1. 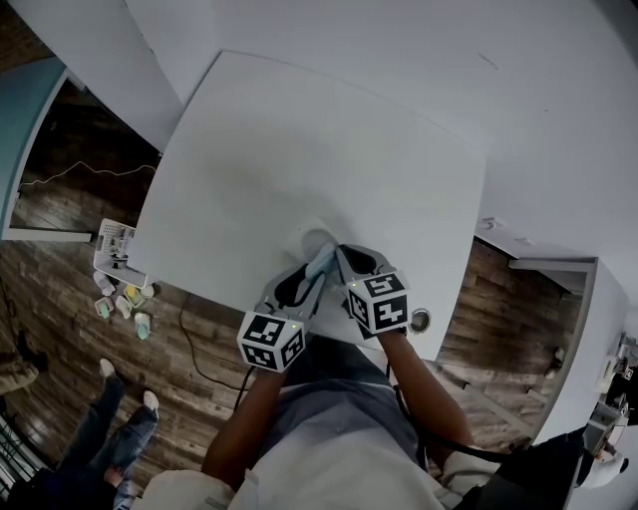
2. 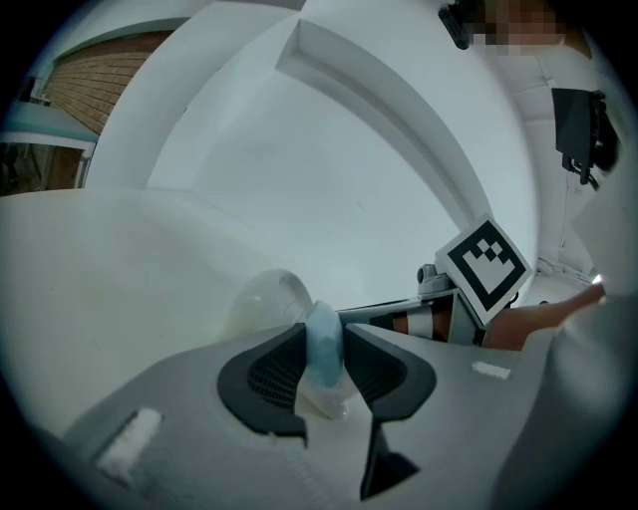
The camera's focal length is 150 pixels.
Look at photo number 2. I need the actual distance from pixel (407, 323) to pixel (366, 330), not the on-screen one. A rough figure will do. Close to 2 inches.
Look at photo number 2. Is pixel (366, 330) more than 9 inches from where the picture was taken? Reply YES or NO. NO.
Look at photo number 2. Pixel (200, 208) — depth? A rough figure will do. 15 inches, roughly.
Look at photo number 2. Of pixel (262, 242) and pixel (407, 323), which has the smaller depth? Pixel (407, 323) is closer to the camera.
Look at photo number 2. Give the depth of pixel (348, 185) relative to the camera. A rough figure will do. That's 20 inches.
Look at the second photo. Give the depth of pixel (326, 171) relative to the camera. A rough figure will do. About 19 inches from the camera.
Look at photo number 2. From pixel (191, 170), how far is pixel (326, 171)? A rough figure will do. Around 18 inches.
